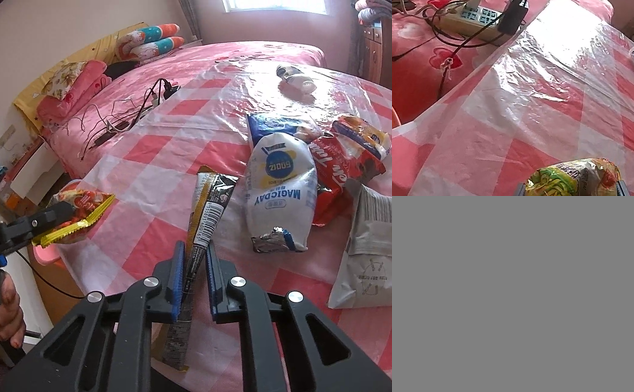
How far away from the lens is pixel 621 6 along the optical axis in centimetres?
230.1

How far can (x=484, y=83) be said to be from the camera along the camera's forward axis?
19.6 centimetres

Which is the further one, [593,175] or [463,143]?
[463,143]

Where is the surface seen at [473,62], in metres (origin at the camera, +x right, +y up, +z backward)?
(-0.067, 0.058, -0.354)

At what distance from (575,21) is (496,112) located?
0.33 metres

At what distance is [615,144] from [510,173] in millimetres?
124

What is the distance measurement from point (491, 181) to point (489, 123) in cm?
4.7

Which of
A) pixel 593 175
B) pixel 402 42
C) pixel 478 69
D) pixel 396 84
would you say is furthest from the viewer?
pixel 402 42

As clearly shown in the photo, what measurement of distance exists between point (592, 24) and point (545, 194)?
467 millimetres

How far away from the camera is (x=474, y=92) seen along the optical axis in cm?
18.4

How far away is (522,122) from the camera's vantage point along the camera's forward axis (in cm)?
18.3

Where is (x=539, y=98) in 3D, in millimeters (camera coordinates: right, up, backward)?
(26, 0, -214)

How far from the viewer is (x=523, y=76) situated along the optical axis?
0.749 feet

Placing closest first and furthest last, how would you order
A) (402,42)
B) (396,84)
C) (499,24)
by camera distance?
1. (396,84)
2. (402,42)
3. (499,24)

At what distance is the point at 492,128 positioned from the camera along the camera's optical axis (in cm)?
16.8

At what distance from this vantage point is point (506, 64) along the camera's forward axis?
0.23m

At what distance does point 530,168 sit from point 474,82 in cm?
9.3

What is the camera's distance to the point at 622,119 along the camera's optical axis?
24.5cm

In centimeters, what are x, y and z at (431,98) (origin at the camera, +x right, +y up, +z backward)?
(-11.5, 0.2, -29.3)

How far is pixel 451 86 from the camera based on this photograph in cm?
30.0

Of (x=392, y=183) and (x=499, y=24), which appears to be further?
(x=499, y=24)

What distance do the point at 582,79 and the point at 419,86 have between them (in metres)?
0.23

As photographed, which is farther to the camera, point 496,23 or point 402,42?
point 496,23
